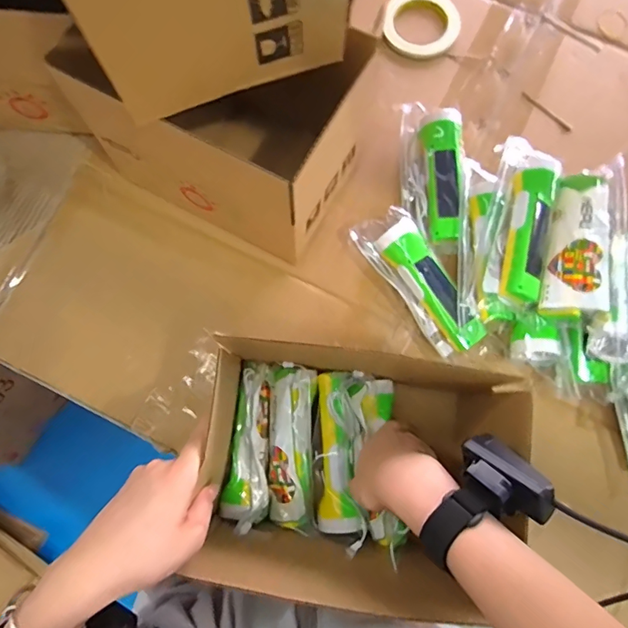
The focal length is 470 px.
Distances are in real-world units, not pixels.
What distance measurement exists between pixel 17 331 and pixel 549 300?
64.2 centimetres

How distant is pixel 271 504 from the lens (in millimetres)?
512

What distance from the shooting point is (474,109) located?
0.651m

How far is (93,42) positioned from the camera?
32.7 centimetres

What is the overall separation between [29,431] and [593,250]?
130.0 cm

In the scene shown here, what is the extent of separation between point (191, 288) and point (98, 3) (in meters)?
0.343

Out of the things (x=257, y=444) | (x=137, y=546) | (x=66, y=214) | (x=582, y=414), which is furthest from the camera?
(x=66, y=214)

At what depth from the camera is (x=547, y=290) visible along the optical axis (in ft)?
1.703

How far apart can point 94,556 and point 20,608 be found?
0.056 m

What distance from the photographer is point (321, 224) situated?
1.993 ft

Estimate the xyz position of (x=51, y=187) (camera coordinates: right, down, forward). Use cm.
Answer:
(-35.3, -17.0, 62.9)

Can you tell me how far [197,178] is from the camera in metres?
0.536

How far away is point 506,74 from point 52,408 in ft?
4.232

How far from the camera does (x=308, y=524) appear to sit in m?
0.516

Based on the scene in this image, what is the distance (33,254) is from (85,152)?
154mm

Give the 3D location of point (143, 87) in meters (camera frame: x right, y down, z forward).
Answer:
(-0.139, -0.185, 0.383)

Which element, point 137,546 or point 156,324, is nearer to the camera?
point 137,546

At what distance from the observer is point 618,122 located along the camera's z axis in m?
0.646

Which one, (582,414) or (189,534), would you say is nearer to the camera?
(189,534)

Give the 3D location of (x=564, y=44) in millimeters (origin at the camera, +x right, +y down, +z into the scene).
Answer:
(357, -384, 666)

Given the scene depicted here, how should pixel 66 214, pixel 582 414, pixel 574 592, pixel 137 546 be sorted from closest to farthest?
pixel 574 592 < pixel 137 546 < pixel 582 414 < pixel 66 214

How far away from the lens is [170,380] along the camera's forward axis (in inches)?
22.83

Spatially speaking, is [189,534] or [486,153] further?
[486,153]
